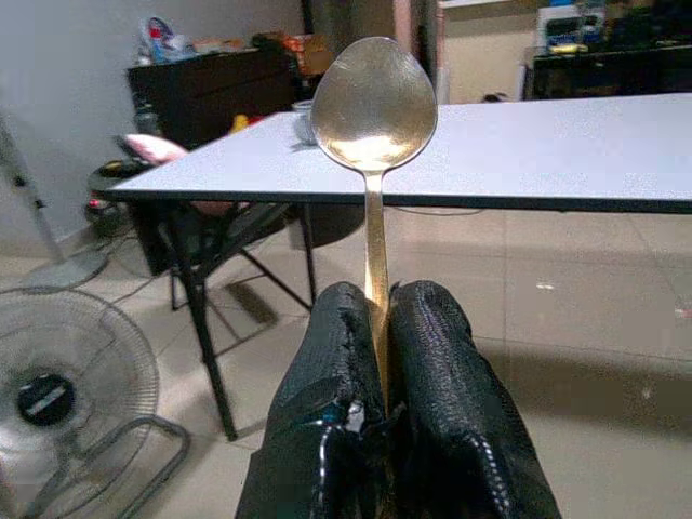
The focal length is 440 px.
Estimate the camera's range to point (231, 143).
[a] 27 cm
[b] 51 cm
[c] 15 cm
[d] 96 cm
[d] 96 cm
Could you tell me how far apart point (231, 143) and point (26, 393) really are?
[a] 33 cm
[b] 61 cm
[b] 61 cm
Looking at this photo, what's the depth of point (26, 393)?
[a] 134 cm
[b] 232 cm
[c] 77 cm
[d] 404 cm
[c] 77 cm
